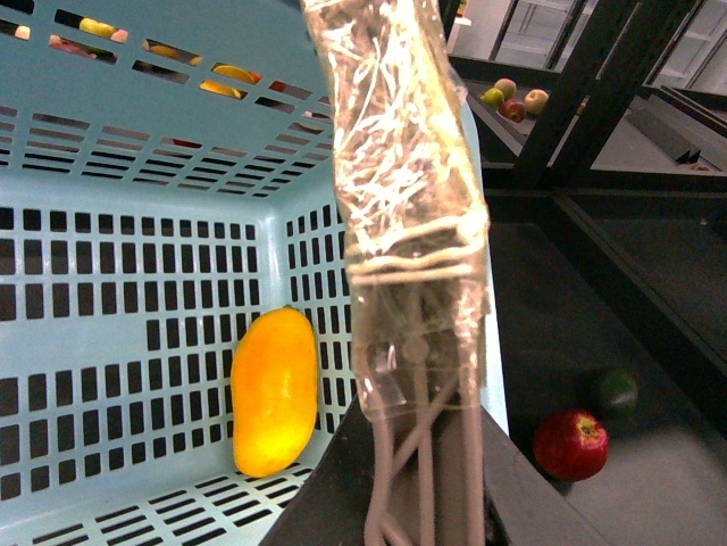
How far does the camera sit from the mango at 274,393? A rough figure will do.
Maybe 0.30 meters.
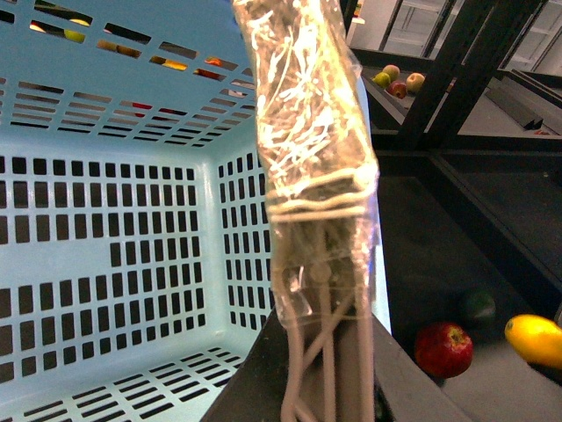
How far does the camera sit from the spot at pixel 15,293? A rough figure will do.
Maybe 0.26 meters.
